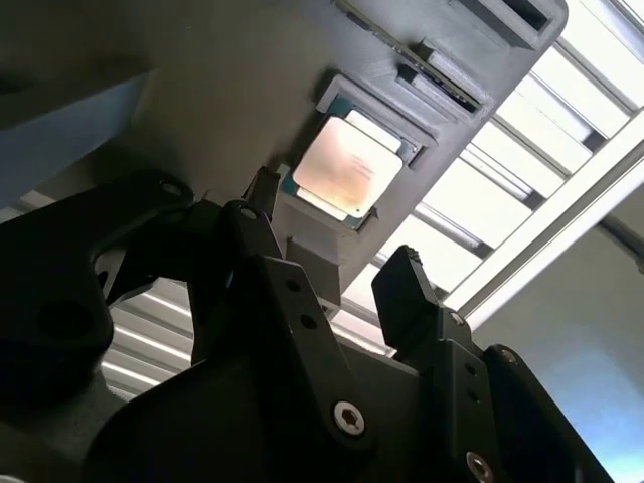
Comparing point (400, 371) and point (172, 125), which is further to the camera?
point (172, 125)

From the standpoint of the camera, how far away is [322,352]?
0.072 meters

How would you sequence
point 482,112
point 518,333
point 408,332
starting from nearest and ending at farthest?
point 408,332 < point 482,112 < point 518,333

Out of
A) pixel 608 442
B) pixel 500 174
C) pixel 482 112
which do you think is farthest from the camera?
pixel 608 442

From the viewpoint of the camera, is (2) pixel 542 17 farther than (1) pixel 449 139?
No

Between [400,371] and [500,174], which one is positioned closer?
[400,371]

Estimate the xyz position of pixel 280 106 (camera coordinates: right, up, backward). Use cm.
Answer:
(-1.9, 6.3, -18.5)

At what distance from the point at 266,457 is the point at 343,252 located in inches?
6.69

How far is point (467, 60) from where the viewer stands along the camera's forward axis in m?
0.174

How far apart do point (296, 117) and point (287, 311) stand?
0.132m

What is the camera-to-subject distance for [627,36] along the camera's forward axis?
0.179 metres

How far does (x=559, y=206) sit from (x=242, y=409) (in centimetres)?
22.1

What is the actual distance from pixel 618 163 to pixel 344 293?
0.168m

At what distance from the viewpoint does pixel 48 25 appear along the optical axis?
167 mm

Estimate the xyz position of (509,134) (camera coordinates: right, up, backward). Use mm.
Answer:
(96, 54, -201)

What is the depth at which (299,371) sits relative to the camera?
66 millimetres

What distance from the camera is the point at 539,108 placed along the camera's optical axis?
0.195 m

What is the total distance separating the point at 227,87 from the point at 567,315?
154.7 cm

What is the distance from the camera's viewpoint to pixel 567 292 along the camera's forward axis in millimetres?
1331

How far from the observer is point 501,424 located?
98mm

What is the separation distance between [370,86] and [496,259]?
13.2cm

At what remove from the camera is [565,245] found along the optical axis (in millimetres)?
234

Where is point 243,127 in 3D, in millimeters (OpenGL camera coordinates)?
(-37, 54, -190)
